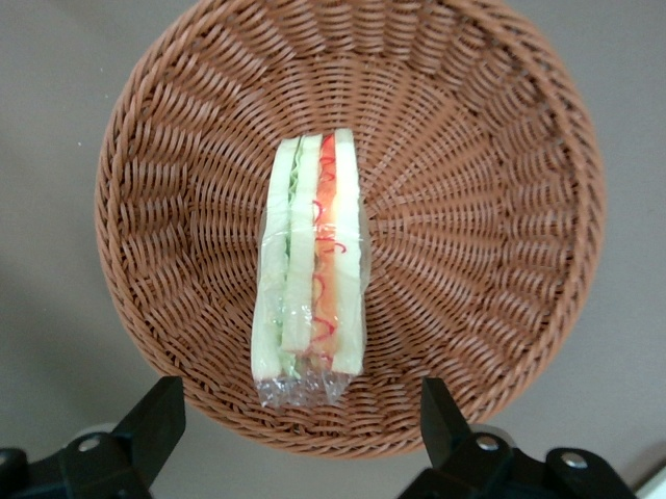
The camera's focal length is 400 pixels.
### Quick one: the round reddish-brown wicker basket @ (488, 208) nearer the lens than the sandwich @ (312, 259)?
no

### Can you tell how far the surface at (22, 292) is from the camera, in centimeters? Number only.
30.2

### Let me know the depth of the surface at (74, 162). Use centimeters. Number only.
28.4

### please estimate depth for the surface at (477, 411)
Use centimeters. Number only.
24.9

### How much distance separates the camera from the surface at (229, 332), in centimeters? Number only.
28.8

### what depth is the surface at (288, 367) at
Use centimeters. Number only.
17.2

### Tell me the distance between the round reddish-brown wicker basket @ (488, 208) and the sandwich @ (312, 259). Use centimeters. Number only.
14.0

